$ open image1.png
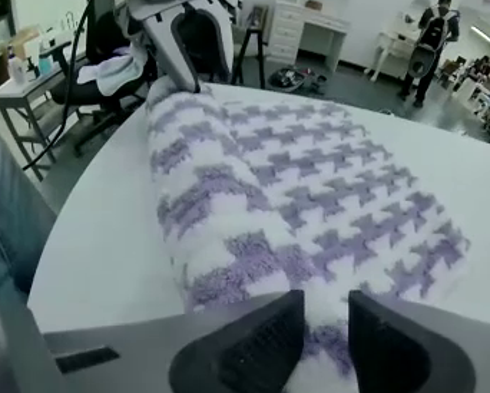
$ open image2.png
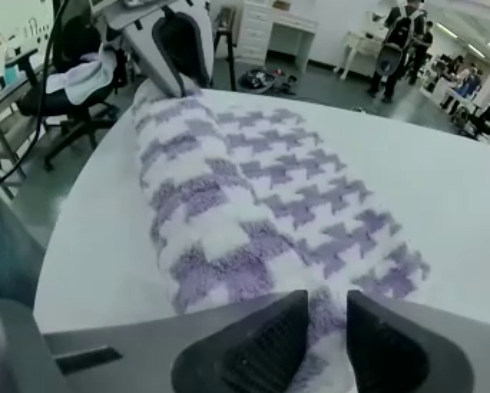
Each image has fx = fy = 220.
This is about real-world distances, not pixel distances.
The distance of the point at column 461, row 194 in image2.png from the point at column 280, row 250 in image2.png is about 406 mm.
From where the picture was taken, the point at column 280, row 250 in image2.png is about 128 mm away.
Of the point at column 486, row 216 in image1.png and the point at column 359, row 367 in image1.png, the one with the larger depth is the point at column 486, row 216 in image1.png.
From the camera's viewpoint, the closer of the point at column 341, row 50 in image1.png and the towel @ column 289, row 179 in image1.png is the towel @ column 289, row 179 in image1.png.
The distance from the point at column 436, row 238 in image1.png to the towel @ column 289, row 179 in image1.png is 194 mm.
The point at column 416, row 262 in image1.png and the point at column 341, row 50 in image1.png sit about 4068 mm from each other.
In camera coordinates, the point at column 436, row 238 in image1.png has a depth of 187 mm.
